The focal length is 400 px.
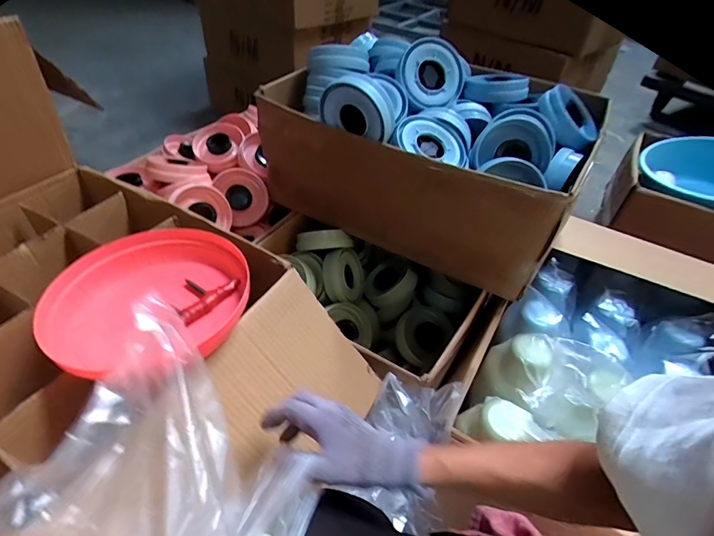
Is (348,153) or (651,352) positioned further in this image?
(651,352)

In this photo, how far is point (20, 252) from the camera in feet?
1.92

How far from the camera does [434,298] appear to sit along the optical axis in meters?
0.95

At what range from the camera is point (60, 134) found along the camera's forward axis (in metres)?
0.69

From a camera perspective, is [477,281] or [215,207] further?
[215,207]

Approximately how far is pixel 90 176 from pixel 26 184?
3.83 inches

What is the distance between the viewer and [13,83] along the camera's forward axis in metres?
0.62

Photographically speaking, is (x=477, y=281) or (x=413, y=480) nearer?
(x=413, y=480)

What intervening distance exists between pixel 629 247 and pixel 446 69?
59.6 cm

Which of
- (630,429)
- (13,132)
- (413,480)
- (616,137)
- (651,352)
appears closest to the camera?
(630,429)

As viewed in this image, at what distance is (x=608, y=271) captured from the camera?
33.92 inches

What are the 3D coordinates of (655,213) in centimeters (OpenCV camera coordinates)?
(80.0, -14.7, 106.6)

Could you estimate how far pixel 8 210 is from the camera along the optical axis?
2.208 ft

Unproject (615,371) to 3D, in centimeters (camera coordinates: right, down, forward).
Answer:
(44.3, 17.6, 68.0)

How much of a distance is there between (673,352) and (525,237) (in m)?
0.44

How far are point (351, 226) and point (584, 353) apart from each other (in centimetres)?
50.7

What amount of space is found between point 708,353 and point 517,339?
1.187 feet

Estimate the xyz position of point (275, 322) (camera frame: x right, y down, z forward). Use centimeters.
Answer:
(-10.9, 7.4, 53.5)

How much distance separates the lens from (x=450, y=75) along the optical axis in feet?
2.81

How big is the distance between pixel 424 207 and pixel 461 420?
389mm

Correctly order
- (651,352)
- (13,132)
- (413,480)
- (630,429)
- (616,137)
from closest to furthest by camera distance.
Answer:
(630,429)
(413,480)
(13,132)
(651,352)
(616,137)

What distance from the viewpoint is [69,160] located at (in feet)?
2.38

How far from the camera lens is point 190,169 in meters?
0.93
